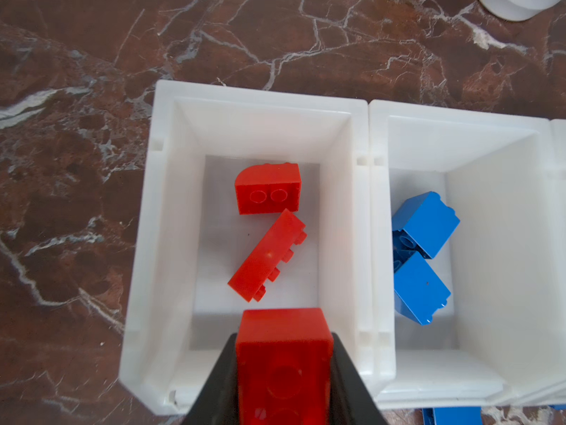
What's the distance to the containers at (260, 99) from the camera position? Give it in cm.
Answer:
13.4 cm.
Give me the depth of the surface at (273, 297). Give it in cm.
Answer:
19.2 cm.
What is the range offset of the surface at (407, 93) behind the surface at (129, 378)? Give it in cm.
Answer:
12.4 cm.
How far is the surface at (129, 378) from the red brick at (282, 328)? Give it in cm.
Answer:
8.6 cm.
